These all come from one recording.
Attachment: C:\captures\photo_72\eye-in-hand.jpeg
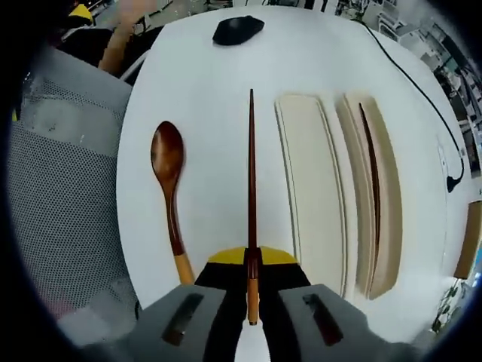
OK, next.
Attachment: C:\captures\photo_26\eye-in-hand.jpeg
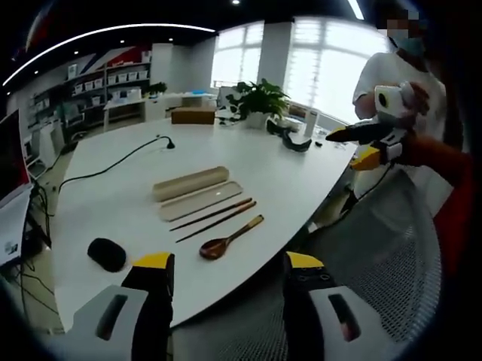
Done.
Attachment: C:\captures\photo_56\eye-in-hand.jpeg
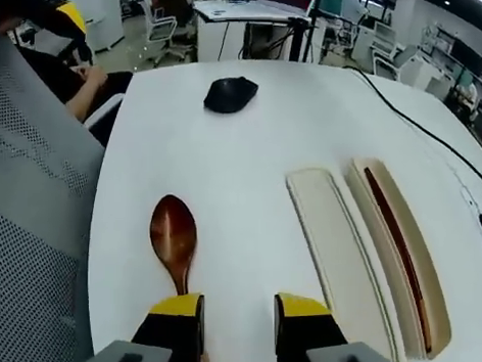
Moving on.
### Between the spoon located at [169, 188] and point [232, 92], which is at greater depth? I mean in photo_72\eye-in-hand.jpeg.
That would be point [232, 92].

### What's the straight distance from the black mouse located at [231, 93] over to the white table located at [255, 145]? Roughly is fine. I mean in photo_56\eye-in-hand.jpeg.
They're about 9 cm apart.

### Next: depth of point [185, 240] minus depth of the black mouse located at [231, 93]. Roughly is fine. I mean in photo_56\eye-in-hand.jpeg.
Roughly -13 cm.

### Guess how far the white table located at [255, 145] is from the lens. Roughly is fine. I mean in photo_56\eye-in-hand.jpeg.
Maybe 26 cm.

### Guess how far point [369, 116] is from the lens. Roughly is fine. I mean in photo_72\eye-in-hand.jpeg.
Depth: 14 cm.

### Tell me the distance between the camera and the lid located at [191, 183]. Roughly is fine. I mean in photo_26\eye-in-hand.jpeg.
About 45 cm.

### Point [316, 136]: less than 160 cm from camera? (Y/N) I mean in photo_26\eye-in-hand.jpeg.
Y

